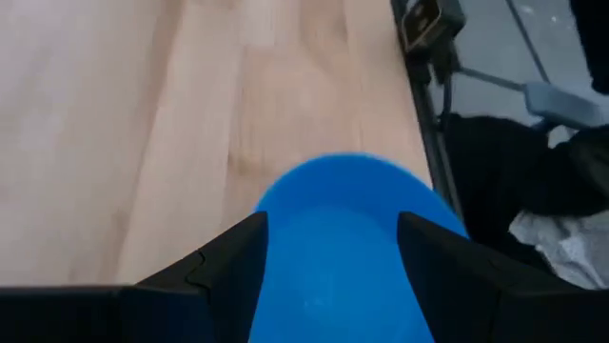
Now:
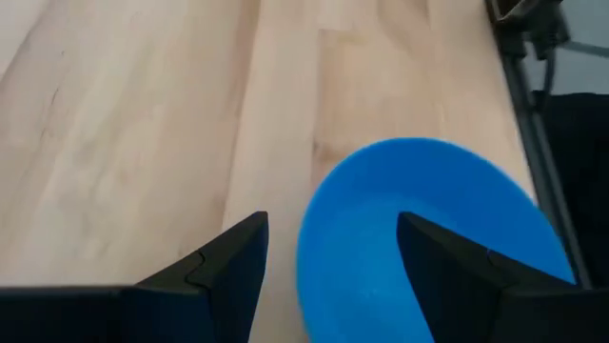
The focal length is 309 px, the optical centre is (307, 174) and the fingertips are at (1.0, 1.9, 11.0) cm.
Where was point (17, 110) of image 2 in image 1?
out of view
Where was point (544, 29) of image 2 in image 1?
[443, 59]
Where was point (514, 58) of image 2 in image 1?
[421, 85]
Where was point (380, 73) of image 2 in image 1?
[299, 91]
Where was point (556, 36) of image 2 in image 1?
[451, 66]
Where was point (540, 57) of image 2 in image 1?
[441, 83]
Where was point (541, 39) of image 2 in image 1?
[441, 69]
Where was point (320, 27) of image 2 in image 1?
[242, 43]
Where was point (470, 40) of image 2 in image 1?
[383, 65]
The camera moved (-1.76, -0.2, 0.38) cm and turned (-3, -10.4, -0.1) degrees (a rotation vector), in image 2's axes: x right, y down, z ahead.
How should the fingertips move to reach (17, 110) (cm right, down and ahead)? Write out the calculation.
Same point in image 1: out of view, so can't triangulate
Depth: about 17.6 cm
Right of the camera: about -16.7 cm
Down from the camera: about -3.6 cm
Offset = (right, down, depth) - fingertips = (-16.7, -3.6, 17.6) - (1.0, 1.9, 11.0) = (-17.7, -5.5, 6.6) cm
Would the fingertips close on that exact spot? no
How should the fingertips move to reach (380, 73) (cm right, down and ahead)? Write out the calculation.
Same point in image 1: (299, 91)
Lens distortion: small
Corrected for the turn = (299, 91) rotated by (3, 10.4, 0.1) degrees = (356, 72)
Disparity in x = 356 - 380 = -24 px
Pixels from centre = 356 - 307 = 49 px
Depth = (focal length * move right - pixels from centre * move ahead) / disparity = (309 * (-1.76) - 49 * 0.38) / (-24) = (-543.84 - 18.62) / (-24) = -562.46 / (-24) = 23.4 cm
Right of the camera = (x - centre x) * depth / focal length = (380 - 307) * 23.4 / 309 = 5.5 cm
Down from the camera = (y - centre y) * depth / focal length = (73 - 174) * 23.4 / 309 = -7.6 cm
Offset = (right, down, depth) - fingertips = (5.5, -7.6, 23.4) - (1.0, 1.9, 11.0) = (4.5, -9.5, 12.4) cm
Would the fingertips close on that exact spot? no
